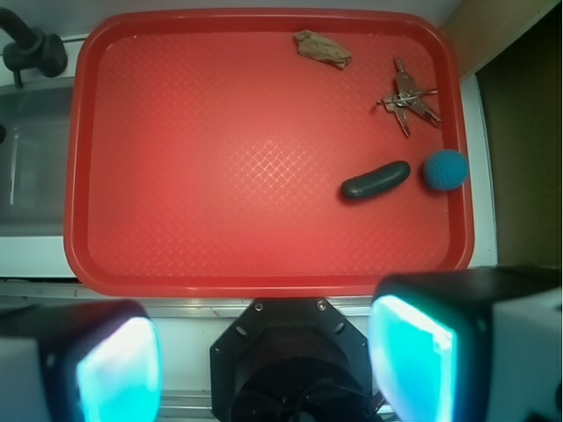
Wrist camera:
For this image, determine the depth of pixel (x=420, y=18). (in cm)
30.1 centimeters.
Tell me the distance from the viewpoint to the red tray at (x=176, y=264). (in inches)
11.2 inches.
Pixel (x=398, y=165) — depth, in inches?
10.9 inches.
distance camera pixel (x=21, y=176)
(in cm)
29.5 centimeters.
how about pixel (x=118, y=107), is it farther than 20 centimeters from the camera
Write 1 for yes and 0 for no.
1
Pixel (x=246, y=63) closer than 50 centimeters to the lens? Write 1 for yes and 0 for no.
1
